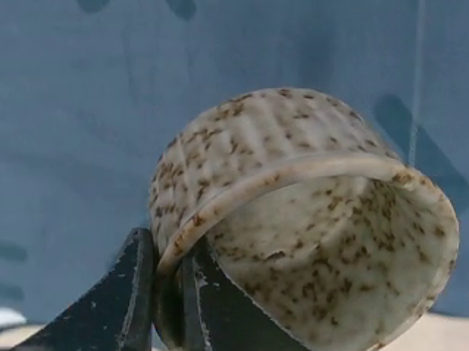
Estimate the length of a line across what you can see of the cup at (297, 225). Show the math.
Actual size ≈ 6.8 cm
Endpoints: (152, 225), (457, 225)
Size in pixels = 457 − 152 = 305 px
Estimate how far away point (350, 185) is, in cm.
15.4
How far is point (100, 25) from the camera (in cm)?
21.1
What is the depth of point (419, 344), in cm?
24.8
